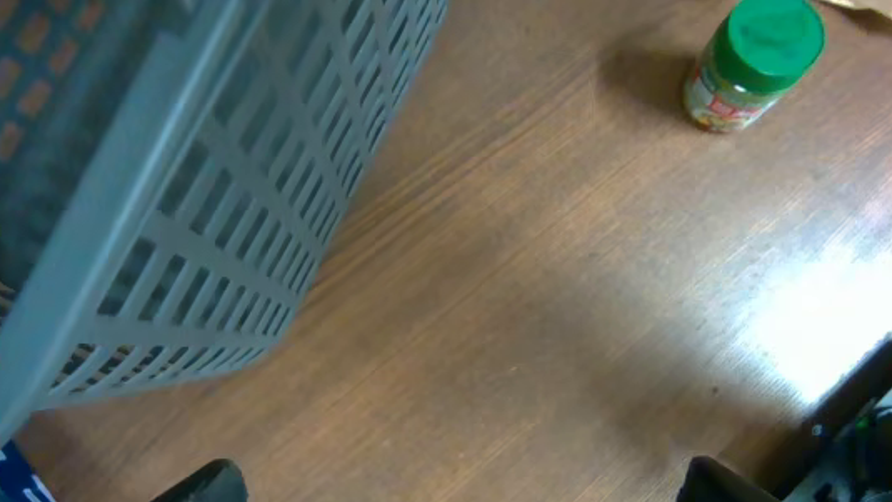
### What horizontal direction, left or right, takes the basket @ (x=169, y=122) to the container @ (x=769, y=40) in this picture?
right

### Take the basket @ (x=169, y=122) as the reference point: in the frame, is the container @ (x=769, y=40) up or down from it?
up

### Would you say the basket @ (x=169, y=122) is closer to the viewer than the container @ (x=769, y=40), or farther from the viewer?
closer

